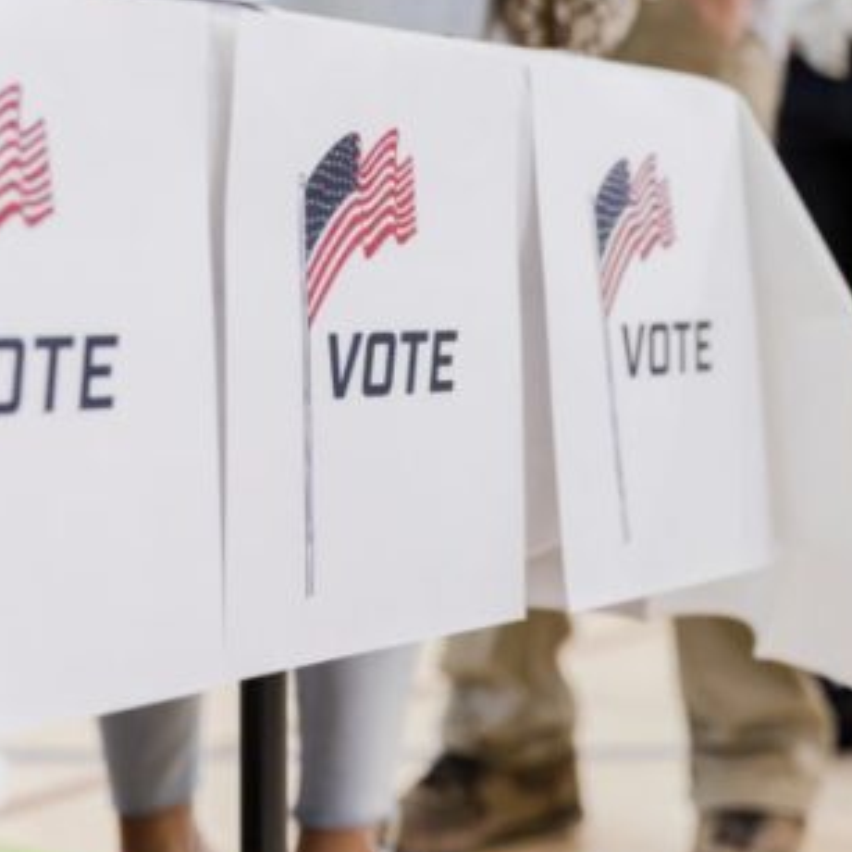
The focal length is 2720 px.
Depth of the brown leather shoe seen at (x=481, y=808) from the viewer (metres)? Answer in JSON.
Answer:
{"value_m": 3.37}
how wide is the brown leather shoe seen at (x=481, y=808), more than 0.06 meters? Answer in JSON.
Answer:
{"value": true}
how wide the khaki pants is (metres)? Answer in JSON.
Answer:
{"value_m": 0.42}
